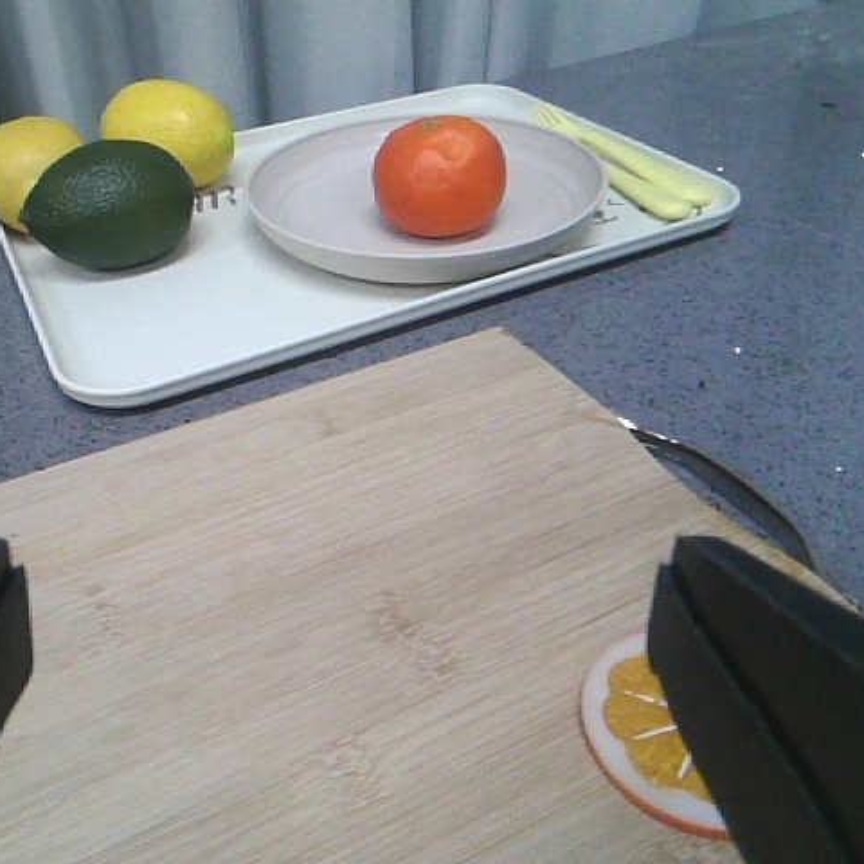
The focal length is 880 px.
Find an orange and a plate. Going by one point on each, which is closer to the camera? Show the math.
Orange: at (438, 166), depth ≈ 44.0 cm
Plate: at (310, 193), depth ≈ 54.2 cm
Comparison: 44.0 < 54.2
Closer to the camera: orange
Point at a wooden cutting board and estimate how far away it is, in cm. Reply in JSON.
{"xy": [326, 603], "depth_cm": 26.9}
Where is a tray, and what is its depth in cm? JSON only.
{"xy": [225, 310], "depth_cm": 43.3}
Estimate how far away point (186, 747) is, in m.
0.232
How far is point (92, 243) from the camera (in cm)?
44.3
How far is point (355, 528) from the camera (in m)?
0.294
